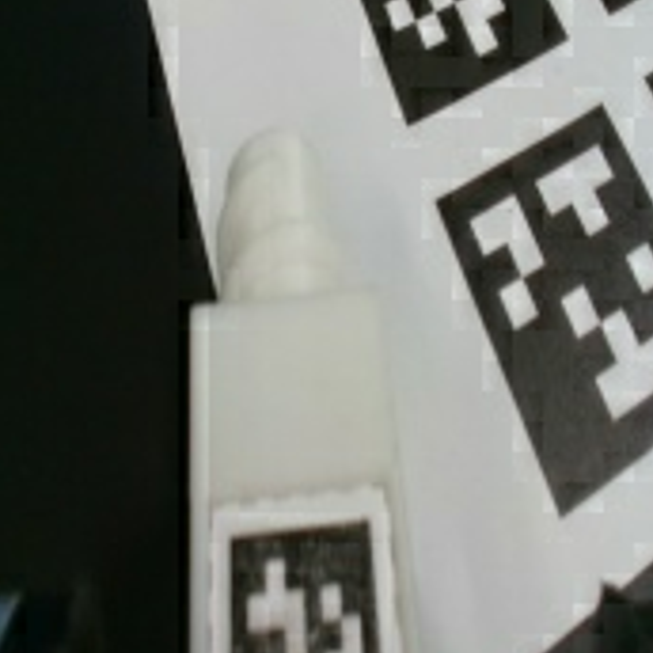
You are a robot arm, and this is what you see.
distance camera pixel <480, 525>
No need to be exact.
Roughly 12 cm

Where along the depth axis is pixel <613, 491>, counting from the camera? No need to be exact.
Roughly 12 cm

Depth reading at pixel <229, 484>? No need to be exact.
Roughly 8 cm

